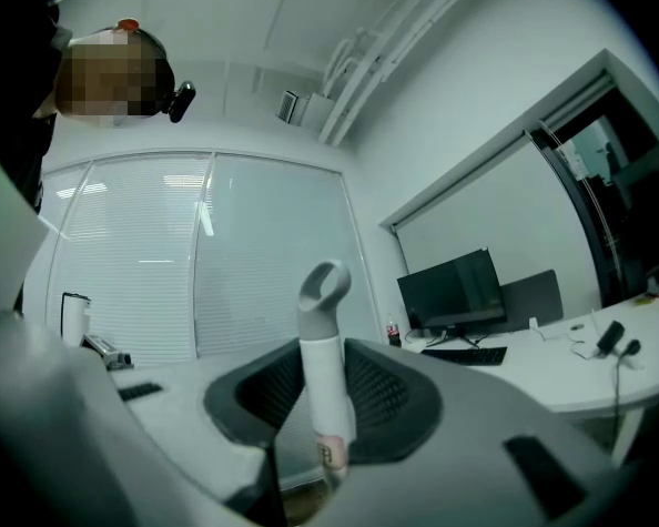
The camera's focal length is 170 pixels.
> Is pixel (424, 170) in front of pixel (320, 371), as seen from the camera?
No
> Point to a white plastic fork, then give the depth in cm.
White plastic fork not visible
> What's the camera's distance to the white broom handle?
8.5 centimetres
